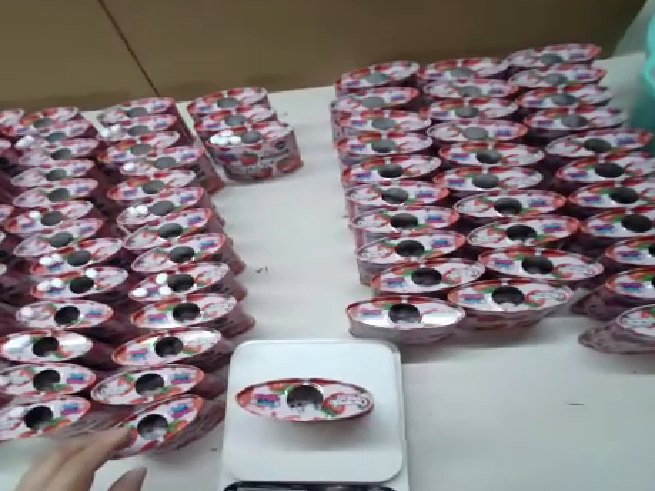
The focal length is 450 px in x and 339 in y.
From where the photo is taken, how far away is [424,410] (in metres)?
0.348

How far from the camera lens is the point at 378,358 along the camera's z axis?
0.347 metres

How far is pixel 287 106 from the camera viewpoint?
0.608m

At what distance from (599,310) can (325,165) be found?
0.337 meters

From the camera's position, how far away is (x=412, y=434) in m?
0.339

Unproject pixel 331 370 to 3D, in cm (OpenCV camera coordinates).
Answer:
(0.3, 13.3, 34.1)

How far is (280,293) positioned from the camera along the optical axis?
1.427 ft

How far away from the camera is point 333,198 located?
0.501 metres

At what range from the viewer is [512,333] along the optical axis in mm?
383

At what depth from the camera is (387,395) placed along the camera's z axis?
12.86 inches

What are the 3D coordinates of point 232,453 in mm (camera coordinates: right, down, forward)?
(-74, 213, 310)

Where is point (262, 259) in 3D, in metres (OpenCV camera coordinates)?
(-0.068, 0.021, 0.462)

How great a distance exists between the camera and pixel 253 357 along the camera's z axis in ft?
1.160

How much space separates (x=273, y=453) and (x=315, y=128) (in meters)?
0.475

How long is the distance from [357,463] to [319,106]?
529mm
